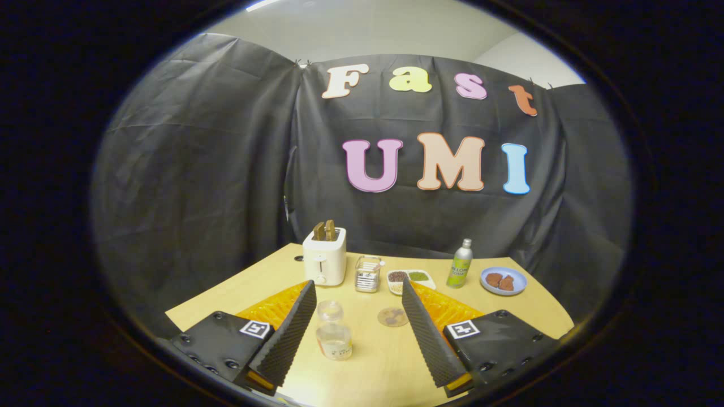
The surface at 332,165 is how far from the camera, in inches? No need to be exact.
It's 38 in away.
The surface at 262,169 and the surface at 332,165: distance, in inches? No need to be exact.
Somewhere around 15 in.
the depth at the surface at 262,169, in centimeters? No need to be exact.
78 cm from the camera.
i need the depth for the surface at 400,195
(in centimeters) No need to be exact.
Looks like 92 cm.
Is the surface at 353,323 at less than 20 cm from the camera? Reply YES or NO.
NO
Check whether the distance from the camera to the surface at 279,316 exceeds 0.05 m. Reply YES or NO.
YES
